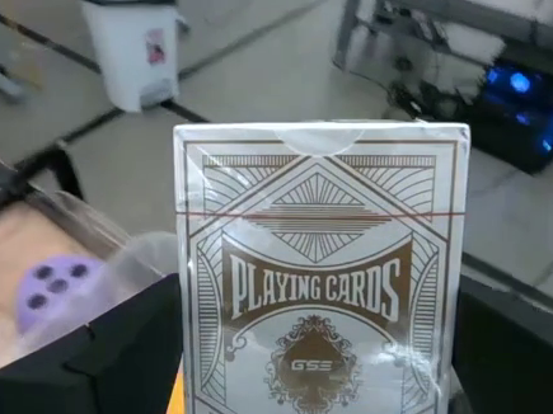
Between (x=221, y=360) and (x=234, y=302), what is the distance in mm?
14

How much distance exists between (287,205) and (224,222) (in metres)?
0.015

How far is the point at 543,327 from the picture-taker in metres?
0.072

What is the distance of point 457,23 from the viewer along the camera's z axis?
2.127 m

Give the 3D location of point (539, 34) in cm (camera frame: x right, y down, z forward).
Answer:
(123.1, -80.6, 194.6)

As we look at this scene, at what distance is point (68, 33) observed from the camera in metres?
2.533

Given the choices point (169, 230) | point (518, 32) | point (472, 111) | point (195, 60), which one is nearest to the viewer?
point (169, 230)

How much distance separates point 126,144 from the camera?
1.917 m

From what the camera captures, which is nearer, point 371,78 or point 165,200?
point 165,200

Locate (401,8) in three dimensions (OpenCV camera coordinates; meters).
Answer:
(0.756, -1.208, 2.528)

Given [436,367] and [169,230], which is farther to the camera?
[169,230]

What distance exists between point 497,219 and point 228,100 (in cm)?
147.1

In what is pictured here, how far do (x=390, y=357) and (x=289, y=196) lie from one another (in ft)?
0.143

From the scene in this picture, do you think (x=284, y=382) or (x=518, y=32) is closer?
(x=284, y=382)

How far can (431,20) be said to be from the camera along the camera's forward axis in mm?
2509

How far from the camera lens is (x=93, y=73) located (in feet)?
7.518

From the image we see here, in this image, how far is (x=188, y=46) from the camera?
8.554 ft

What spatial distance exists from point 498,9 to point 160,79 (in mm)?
1686

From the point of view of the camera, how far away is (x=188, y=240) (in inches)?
3.59

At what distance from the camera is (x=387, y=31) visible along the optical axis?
2.625 metres

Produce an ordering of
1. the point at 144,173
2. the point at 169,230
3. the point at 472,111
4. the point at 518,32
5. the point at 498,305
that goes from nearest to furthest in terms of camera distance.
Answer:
1. the point at 498,305
2. the point at 169,230
3. the point at 144,173
4. the point at 518,32
5. the point at 472,111

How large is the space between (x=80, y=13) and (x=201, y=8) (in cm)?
82.2

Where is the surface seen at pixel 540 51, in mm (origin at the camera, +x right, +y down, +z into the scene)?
(1257, -740, 1975)
